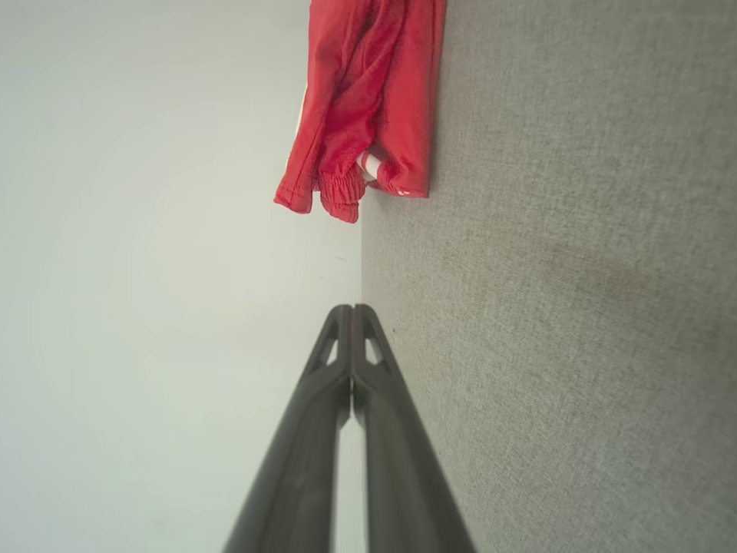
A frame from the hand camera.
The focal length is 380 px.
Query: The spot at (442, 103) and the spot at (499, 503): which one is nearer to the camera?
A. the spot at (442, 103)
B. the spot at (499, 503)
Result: B
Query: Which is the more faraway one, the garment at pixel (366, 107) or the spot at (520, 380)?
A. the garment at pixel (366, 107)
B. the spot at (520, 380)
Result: A
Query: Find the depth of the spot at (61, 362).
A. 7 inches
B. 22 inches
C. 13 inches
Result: B
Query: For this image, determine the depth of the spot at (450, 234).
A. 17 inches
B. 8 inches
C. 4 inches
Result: B
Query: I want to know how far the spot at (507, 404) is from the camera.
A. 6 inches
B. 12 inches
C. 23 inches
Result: A
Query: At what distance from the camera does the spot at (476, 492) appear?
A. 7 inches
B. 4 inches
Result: A
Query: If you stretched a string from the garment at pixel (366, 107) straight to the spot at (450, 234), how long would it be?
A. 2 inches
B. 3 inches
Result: B
